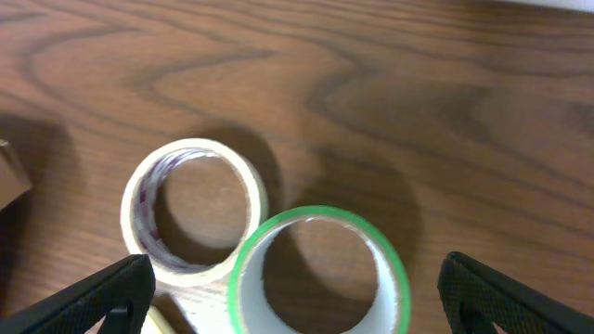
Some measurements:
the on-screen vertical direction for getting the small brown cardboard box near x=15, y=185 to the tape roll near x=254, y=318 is down
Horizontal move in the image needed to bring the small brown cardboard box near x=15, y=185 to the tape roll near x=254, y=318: right.
